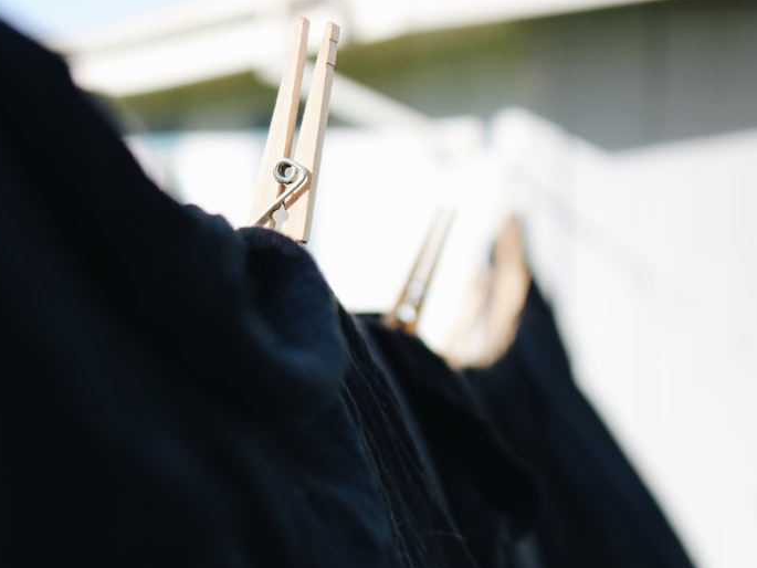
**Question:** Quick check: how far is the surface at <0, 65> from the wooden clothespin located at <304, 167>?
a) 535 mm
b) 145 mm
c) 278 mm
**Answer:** b

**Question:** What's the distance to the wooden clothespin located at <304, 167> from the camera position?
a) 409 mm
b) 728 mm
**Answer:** a

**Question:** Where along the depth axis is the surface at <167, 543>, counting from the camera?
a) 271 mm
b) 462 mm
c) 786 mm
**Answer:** a

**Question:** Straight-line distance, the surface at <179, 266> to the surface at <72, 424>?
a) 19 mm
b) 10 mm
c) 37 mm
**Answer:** c

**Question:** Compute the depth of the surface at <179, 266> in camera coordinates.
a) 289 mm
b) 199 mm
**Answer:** a

